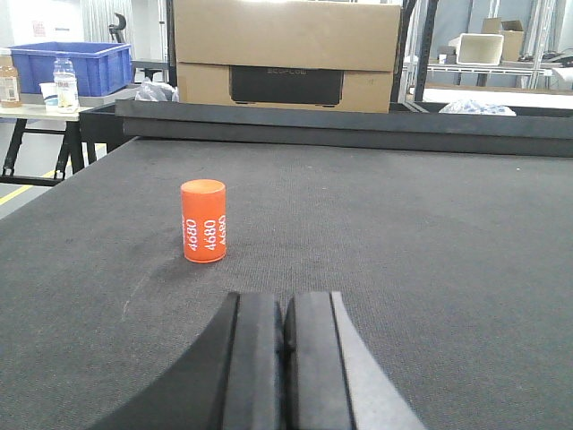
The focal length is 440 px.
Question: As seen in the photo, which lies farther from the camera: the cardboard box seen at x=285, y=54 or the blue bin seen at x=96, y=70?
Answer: the blue bin

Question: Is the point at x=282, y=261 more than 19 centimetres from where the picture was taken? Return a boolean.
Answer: true

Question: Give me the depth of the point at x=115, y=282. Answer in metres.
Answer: around 0.420 metres

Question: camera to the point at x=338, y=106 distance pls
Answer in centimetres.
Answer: around 96.2 centimetres

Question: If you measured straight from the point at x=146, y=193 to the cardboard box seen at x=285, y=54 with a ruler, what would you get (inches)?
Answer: around 17.4 inches

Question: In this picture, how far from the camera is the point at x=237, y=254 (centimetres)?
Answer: around 47.9 centimetres

